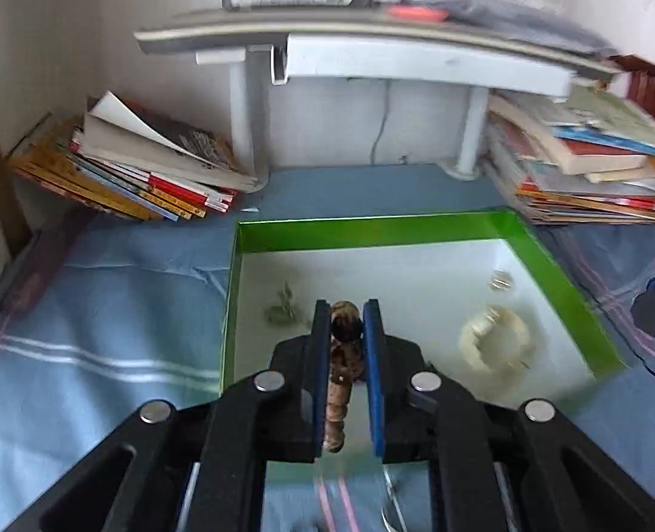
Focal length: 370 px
Query: Locate a green box with one point. If something is missing from the image, reply "missing".
Result: (369,229)
Query: What depth would a depth sensor at the camera report for the spot at pixel (424,419)? In centimetres, please. Just the number.
Result: 7.4
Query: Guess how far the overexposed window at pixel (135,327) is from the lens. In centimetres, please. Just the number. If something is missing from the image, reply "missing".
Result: missing
Query: Report the depth value at the shelf at pixel (375,39). In centimetres, please. Just the number. If something is missing from the image, reply "missing".
Result: 21.6
